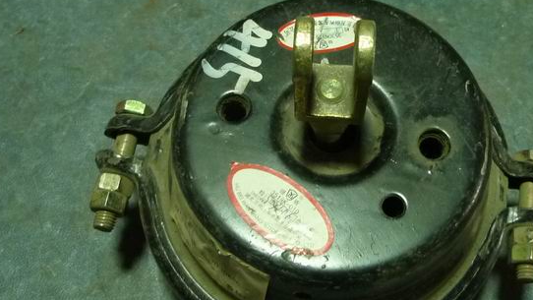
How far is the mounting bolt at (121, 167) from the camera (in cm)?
36.8
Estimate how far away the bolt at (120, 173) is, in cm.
36.8
